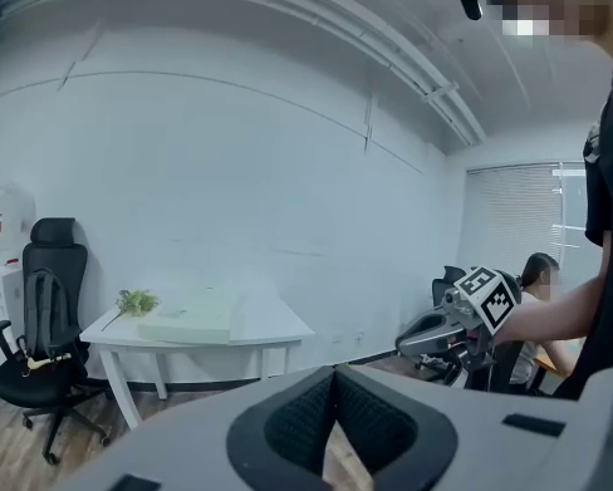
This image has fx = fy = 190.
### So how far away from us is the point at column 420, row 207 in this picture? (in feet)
6.2 feet

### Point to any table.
column 263, row 328

